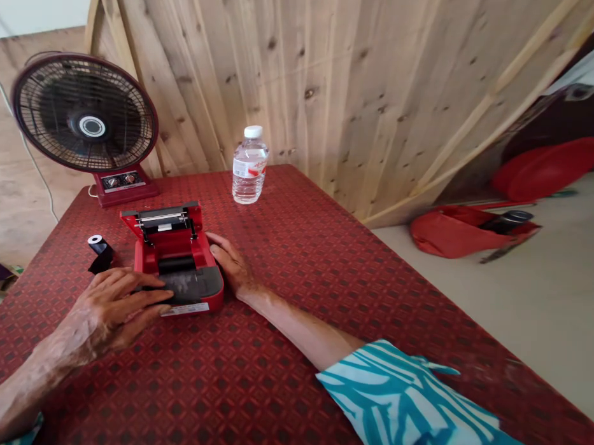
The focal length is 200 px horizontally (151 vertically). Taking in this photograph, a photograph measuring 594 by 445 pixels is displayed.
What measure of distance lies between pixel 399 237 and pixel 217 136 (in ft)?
4.712

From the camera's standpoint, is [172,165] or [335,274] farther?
[172,165]

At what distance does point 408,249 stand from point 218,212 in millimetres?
1497

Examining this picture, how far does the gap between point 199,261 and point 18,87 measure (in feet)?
1.742

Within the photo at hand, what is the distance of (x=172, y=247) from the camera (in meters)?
0.317

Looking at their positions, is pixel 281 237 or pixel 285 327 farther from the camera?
pixel 281 237

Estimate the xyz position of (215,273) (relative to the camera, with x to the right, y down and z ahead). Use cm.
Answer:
(-9.2, 8.8, 25.3)

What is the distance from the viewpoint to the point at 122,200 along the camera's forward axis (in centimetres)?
44.3

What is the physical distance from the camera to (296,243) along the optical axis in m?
0.468

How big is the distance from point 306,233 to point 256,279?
0.212 m

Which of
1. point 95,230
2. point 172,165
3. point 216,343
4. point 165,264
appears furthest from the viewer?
point 172,165

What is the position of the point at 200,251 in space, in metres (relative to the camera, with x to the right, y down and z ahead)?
(-0.134, 0.062, 0.299)

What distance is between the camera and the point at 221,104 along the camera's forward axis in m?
0.632

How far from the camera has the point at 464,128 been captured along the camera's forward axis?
1.258 m

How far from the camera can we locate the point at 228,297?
0.329m

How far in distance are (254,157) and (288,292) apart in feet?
1.078

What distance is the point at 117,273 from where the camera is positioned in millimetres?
172

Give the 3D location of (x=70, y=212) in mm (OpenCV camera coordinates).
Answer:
(-584, -39, 366)

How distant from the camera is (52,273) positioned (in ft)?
0.779

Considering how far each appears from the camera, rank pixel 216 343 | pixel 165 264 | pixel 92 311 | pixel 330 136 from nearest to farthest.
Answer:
pixel 92 311 < pixel 216 343 < pixel 165 264 < pixel 330 136

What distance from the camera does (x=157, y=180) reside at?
1.834 ft

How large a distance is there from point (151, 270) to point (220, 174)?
0.495 metres

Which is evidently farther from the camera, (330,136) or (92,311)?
(330,136)
